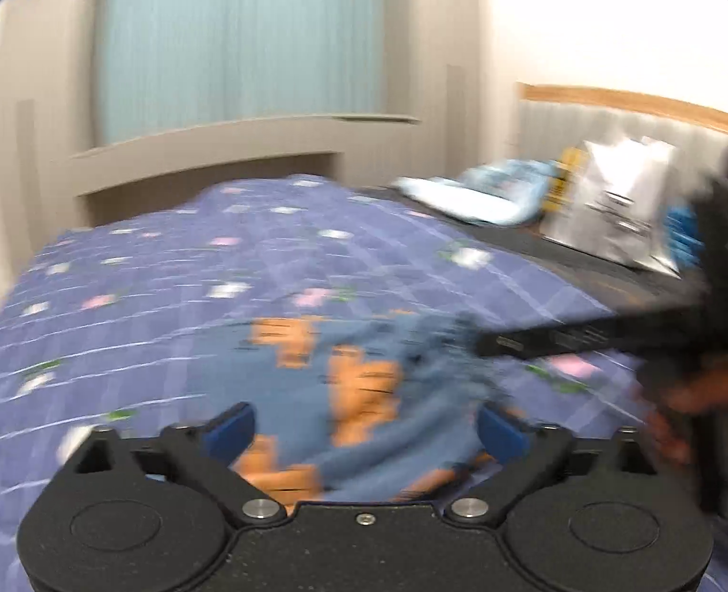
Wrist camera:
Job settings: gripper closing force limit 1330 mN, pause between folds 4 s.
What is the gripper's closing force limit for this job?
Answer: The closing force limit is 1330 mN.
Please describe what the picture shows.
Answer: A slightly blurry view over a black gripper shows a blue garment with an orange pattern lying on a purple-blue flowered cover, with a second dark gripper at the right and a curtained window behind.
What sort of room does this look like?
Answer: A bedroom or hotel-style room
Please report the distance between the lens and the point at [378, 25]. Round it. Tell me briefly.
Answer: Looks like 1.95 m.
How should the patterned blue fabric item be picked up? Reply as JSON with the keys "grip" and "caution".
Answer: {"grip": "pinch a loose fold or edge of the fabric", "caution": "avoid catching the cover underneath"}
